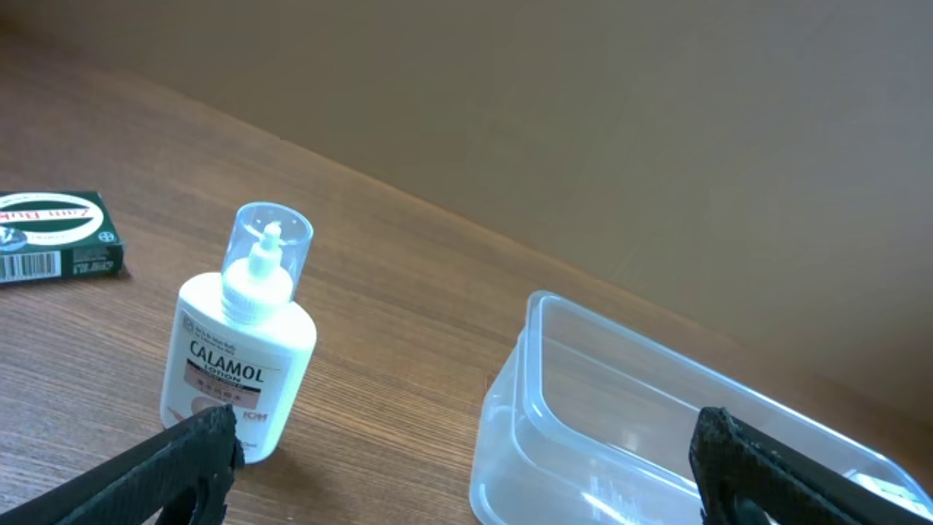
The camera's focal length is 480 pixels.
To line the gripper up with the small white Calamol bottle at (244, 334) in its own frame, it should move 9.2 cm left and 4.0 cm down.
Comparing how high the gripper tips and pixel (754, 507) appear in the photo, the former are higher.
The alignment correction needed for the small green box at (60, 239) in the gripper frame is 24.1 cm left and 3.7 cm down.
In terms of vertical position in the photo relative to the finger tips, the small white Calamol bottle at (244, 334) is further up.
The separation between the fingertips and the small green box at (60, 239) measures 30.5 cm.
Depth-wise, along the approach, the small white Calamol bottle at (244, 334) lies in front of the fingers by 9.0 cm.
